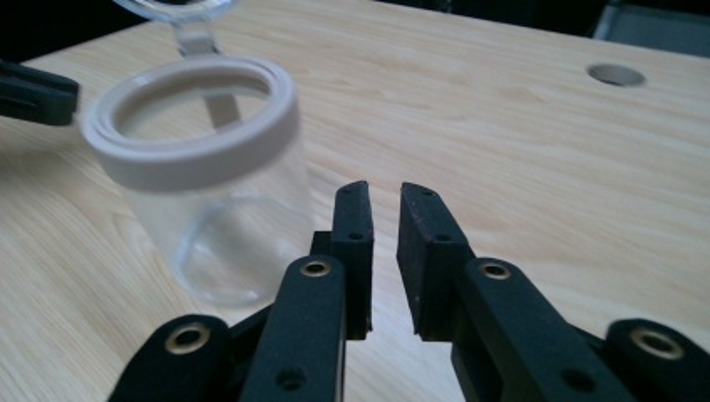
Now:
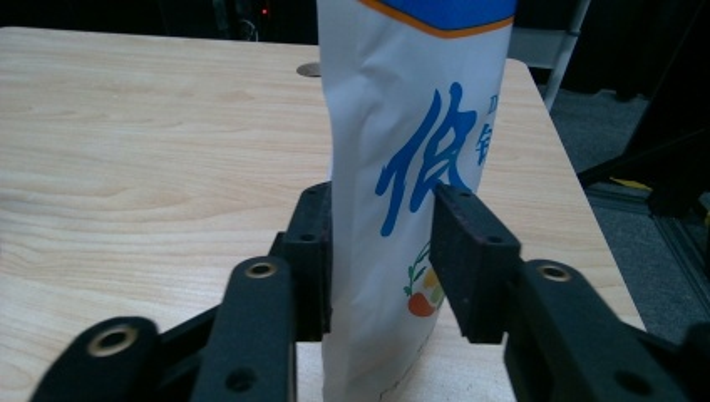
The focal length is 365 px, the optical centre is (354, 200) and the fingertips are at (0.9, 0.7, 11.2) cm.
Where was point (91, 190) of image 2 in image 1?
[386, 182]
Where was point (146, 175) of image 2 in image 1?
[443, 178]
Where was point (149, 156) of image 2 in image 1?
[441, 154]
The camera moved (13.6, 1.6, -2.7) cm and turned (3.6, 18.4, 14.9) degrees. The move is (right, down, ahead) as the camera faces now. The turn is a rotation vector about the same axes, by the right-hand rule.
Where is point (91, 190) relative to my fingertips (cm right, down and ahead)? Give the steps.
Same point in image 1: (386, 182)
Lens distortion: small
Without the rotation = (386, 182) rotated by (-3.6, -18.4, -14.9) degrees = (266, 212)
Shift in x = 266 - 91 = 175 px
Pixels from centre = 266 - 354 = -88 px
Depth = (focal length * move right - pixels from centre * move ahead) / shift = (365 * 13.6 - (-88) * (-2.7)) / 175 = (4964 - 237.6) / 175 = 4726.4 / 175 = 27.0 cm
Right of the camera ≈ -19.7 cm
Down from the camera ≈ -0.8 cm
From the fingertips = (right, down, depth) - fingertips = (-19.7, -0.8, 27.0) - (0.9, 0.7, 11.2) = (-20.6, -1.5, 15.8) cm
Between the fingers? no
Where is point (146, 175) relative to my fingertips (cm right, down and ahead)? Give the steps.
Same point in image 1: (443, 178)
Lens distortion: small
Without the rotation = (443, 178) rotated by (-3.6, -18.4, -14.9) degrees = (320, 195)
Shift in x = 320 - 146 = 174 px
Pixels from centre = 320 - 354 = -34 px
Depth = (focal length * move right - pixels from centre * move ahead) / shift = (365 * 13.6 - (-34) * (-2.7)) / 174 = (4964 - 91.8) / 174 = 4872.2 / 174 = 28.0 cm
Right of the camera ≈ -16.1 cm
Down from the camera ≈ -2.0 cm
From the fingertips = (right, down, depth) - fingertips = (-16.1, -2.0, 28.0) - (0.9, 0.7, 11.2) = (-17.0, -2.7, 16.8) cm
Between the fingers? no
